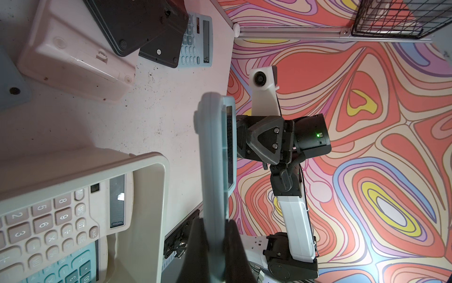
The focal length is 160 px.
Q: How big is the sideways gap from the hand to the calculator seen at (196,48), and which way in cm? Positive means right.
A: -8.3
Q: the depth at the calculator seen at (196,48) in cm?
A: 43.3
Q: Would you say the end effector should go up or down, in its camera view, to point directly at the calculator seen at (196,48)?
A: up
